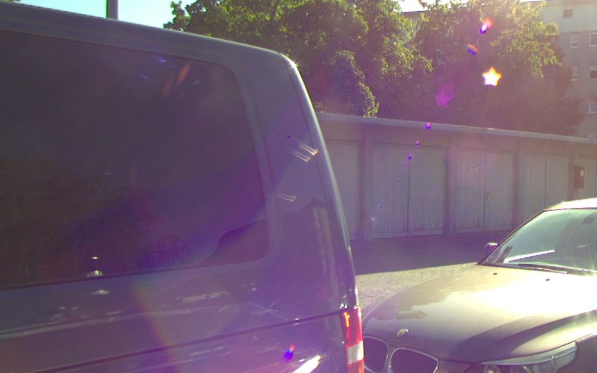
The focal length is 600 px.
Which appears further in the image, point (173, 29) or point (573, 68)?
point (573, 68)

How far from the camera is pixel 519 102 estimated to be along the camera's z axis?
1214 inches

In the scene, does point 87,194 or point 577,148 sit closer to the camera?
point 87,194

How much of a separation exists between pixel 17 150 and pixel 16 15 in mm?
303

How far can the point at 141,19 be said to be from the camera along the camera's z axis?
1.76m

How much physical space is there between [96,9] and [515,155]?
659 inches

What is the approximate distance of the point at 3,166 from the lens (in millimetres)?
1455

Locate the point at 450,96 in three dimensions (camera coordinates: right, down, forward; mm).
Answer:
(7834, -4423, 29596)

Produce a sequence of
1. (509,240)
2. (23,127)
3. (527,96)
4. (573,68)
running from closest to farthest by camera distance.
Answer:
(23,127)
(509,240)
(527,96)
(573,68)

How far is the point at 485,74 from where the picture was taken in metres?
27.7

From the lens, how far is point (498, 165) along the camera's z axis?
16.5m

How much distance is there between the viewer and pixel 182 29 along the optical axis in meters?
1.71

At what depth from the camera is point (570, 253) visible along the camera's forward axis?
4893mm

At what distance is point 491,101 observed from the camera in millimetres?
27765

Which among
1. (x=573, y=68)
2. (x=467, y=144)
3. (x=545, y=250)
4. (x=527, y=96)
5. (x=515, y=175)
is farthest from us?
(x=573, y=68)

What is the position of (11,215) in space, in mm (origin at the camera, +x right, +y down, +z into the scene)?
(-623, 61, 1427)

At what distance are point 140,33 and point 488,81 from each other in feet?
92.6

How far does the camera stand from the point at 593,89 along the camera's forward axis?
4607 centimetres

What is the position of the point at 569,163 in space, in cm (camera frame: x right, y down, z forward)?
(877, -72, 1820)

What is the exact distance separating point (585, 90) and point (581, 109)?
13.7 feet

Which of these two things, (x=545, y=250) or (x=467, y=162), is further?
(x=467, y=162)

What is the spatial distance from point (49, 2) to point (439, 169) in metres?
14.4

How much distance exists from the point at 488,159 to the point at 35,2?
51.9ft
